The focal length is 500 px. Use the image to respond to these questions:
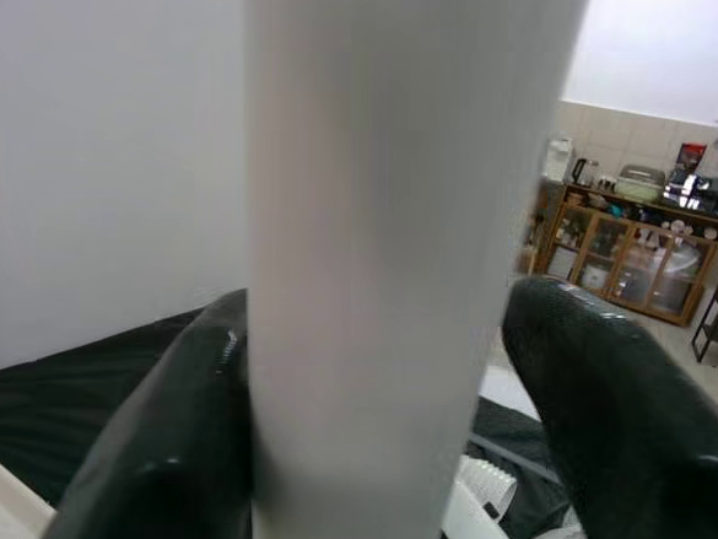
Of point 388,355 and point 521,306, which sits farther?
point 521,306

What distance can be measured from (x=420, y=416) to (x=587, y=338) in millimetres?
28

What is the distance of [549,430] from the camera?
76mm

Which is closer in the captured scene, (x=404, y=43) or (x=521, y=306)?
(x=404, y=43)

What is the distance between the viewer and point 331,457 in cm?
6.2

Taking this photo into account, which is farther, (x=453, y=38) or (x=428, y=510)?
(x=428, y=510)

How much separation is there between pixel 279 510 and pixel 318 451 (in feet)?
0.044

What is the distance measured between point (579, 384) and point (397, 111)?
0.046 meters

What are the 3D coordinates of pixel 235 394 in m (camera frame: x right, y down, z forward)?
(-0.015, 0.016, 0.062)

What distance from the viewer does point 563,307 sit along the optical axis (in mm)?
77

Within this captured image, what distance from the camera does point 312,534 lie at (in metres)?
0.068

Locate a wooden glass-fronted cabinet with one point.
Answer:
(621, 262)

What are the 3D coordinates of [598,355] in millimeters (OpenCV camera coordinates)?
(32, 12, 67)

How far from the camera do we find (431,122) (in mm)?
52

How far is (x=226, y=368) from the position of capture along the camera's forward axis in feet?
0.209

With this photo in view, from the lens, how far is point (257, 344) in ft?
0.202

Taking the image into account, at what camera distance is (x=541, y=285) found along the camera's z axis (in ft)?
0.279

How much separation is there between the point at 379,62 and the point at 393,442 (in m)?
0.044
